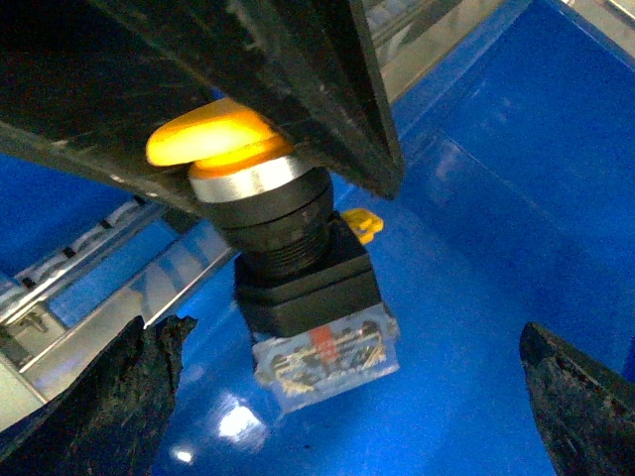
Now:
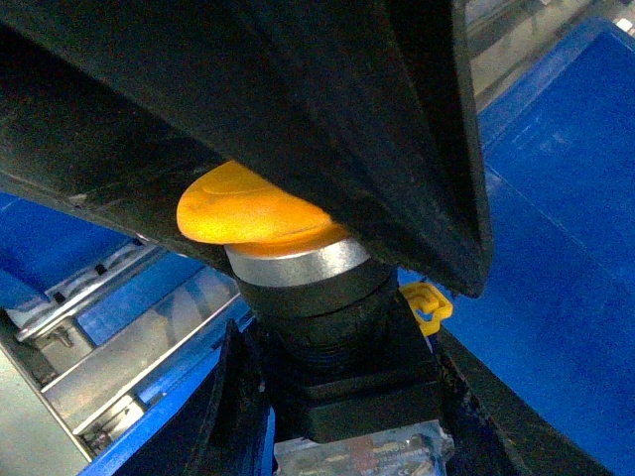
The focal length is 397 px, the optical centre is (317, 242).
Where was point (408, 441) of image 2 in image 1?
[361, 331]
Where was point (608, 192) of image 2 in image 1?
[553, 151]
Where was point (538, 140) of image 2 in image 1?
[488, 105]
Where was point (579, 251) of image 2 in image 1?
[531, 208]
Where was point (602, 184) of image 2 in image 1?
[547, 144]
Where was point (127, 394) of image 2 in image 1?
hidden
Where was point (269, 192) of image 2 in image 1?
[223, 120]
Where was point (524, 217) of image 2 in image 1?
[479, 180]
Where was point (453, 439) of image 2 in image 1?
[397, 324]
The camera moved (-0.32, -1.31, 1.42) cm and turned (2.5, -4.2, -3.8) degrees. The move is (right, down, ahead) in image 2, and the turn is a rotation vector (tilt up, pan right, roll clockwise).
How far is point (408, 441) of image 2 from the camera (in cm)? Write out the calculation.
Match in image 1: (361, 331)
Lens distortion: small
Corrected for the turn = (361, 331) rotated by (-2.5, 4.2, 3.8) degrees = (385, 354)
Parallax in y = 354 − 441 = -87 px
Pixels from centre = 354 − 242 = 112 px
Depth = (focal length × move down − pixels from centre × move ahead) / parallax = (397 × (-1.31) − 112 × 1.42) / (-87) = (-520.07 − 159.04) / (-87) = -679.11 / (-87) = 7.8 cm
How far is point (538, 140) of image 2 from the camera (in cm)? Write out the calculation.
Match in image 1: (488, 105)
Lens distortion: small
Corrected for the turn = (488, 105) rotated by (-2.5, 4.2, 3.8) degrees = (530, 132)
Parallax in x = 530 − 538 = -8 px, too small to triangulate
Depth by eye ≈ 43.4 cm
